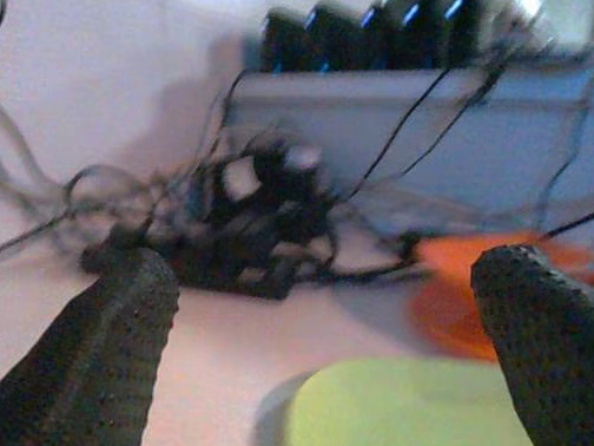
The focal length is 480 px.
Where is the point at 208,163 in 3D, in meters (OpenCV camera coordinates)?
(-0.131, -0.085, 0.695)

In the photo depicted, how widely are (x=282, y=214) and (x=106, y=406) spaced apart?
0.574 m

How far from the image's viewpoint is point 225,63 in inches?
30.98

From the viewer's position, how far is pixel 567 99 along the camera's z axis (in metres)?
0.537

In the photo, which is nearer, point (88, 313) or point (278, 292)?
point (88, 313)

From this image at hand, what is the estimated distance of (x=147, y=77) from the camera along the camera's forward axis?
676 millimetres

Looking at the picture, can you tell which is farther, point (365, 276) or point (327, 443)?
point (365, 276)

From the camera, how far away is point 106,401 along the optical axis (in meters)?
0.066

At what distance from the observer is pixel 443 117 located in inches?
24.47

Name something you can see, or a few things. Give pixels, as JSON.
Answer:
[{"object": "orange dishes", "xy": [454, 300]}, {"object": "green plate", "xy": [426, 440]}]

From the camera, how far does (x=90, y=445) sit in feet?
0.204

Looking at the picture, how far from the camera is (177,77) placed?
716 mm

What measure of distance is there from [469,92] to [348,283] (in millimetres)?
282

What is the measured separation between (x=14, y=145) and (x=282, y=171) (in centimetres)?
32.6

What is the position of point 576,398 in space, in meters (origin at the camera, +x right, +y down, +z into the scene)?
(0.040, 0.025, 0.068)

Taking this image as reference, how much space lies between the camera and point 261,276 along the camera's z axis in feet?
1.625

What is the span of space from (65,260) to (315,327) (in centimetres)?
32.4
